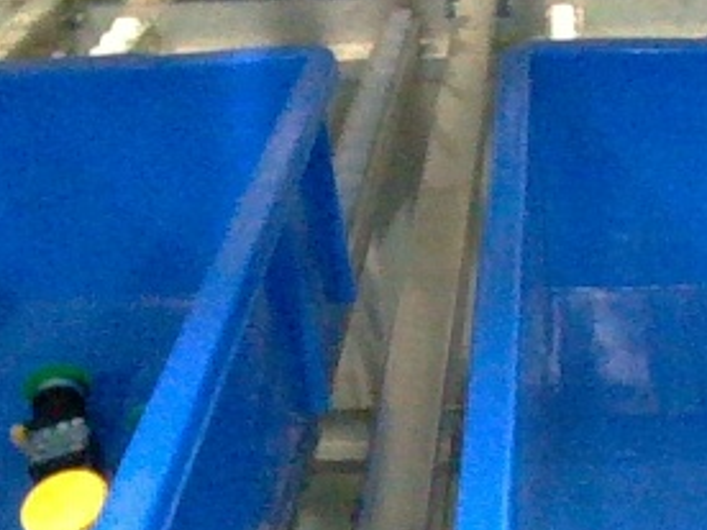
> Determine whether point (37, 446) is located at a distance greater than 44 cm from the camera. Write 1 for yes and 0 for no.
1
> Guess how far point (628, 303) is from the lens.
about 65.8 cm
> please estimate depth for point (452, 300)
about 65.7 cm
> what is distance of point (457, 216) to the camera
about 74.1 cm
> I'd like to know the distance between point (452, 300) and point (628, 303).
about 11.7 cm
